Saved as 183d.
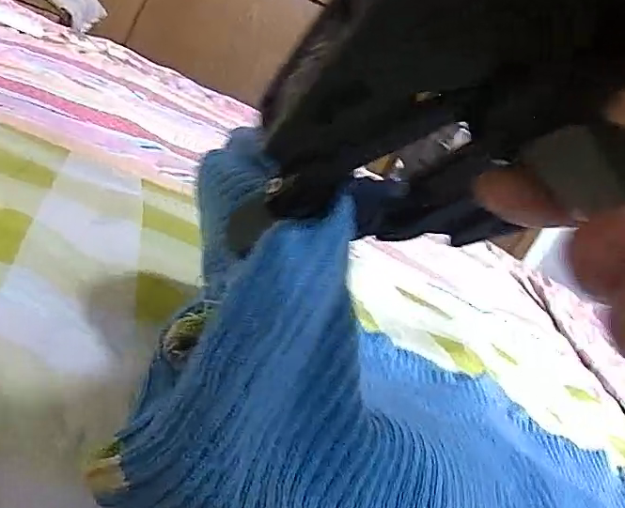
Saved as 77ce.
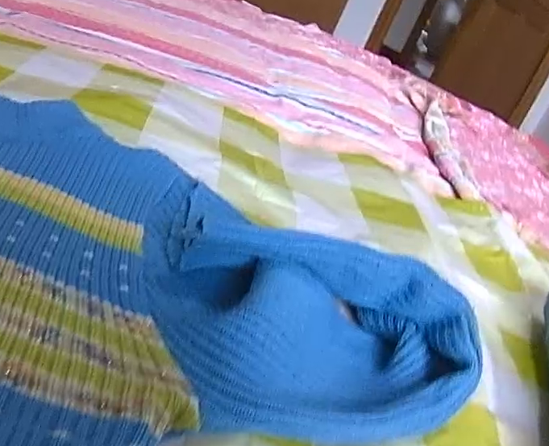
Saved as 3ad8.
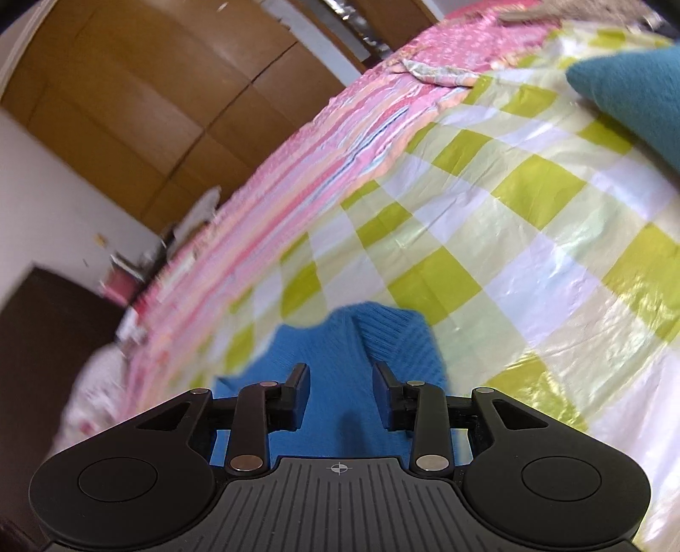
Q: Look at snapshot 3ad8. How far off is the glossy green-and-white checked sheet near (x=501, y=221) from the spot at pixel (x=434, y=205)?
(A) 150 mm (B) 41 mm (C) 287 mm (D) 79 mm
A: (D)
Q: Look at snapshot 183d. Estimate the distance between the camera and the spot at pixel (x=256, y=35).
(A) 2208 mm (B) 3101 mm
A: (A)
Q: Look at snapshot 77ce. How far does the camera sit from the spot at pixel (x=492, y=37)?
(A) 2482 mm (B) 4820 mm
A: (A)
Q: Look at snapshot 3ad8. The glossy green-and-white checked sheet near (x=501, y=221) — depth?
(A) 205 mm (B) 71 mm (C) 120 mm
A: (A)
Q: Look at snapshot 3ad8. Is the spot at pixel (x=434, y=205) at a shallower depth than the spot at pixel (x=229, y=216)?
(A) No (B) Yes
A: (B)
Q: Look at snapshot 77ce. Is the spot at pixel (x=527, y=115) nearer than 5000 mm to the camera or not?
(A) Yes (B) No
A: (A)
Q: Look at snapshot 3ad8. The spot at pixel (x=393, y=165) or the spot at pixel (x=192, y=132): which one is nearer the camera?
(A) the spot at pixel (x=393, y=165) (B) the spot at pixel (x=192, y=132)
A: (A)
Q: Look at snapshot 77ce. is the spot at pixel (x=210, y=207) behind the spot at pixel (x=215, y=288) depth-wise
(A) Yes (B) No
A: (A)
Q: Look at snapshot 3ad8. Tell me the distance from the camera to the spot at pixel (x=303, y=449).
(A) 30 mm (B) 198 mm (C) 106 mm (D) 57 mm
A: (B)
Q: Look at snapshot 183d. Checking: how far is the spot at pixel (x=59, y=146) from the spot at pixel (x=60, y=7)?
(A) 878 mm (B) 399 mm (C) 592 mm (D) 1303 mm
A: (A)
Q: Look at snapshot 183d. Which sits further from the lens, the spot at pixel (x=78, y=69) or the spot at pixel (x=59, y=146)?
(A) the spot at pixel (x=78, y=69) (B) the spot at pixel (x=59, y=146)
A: (A)
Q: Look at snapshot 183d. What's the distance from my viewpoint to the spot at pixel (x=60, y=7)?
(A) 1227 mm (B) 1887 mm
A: (A)
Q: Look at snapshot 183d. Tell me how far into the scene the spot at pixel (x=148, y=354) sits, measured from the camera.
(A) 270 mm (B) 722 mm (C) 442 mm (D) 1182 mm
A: (A)
